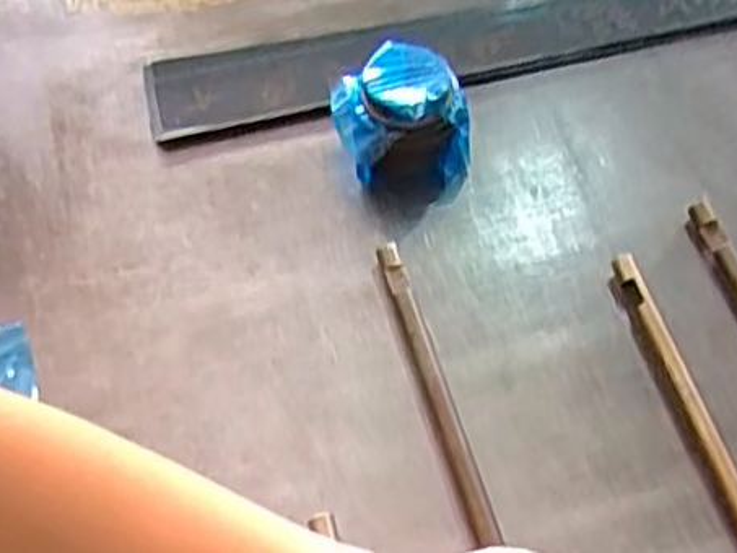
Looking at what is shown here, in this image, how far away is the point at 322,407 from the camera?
511 mm

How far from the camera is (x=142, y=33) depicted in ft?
2.095

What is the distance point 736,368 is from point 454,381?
14.1 centimetres

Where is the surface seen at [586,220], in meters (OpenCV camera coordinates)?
(0.122, -0.031, 0.571)

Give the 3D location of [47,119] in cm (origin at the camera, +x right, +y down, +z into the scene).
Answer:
(-18.8, -9.2, 60.5)

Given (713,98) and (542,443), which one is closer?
(542,443)

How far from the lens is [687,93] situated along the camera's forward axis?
62.3 cm

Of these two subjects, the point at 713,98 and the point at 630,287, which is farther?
the point at 713,98

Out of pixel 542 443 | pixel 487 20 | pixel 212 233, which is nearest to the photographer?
pixel 542 443

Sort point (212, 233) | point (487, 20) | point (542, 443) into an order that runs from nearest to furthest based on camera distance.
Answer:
point (542, 443) → point (212, 233) → point (487, 20)

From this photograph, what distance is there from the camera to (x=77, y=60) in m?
0.623

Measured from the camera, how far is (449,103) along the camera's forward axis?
56.4 centimetres

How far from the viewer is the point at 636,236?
0.569 m

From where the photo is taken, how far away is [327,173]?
58.7cm

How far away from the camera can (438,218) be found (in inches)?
22.51

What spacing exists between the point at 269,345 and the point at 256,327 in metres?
0.012

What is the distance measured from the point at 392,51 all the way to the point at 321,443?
0.217 meters

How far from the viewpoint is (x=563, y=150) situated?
23.32 inches

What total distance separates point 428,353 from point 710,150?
216mm

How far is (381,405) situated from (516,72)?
240mm

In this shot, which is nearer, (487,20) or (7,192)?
(7,192)

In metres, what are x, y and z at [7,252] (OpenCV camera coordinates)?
(-0.193, -0.013, 0.551)

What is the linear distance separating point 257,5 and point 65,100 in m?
0.138
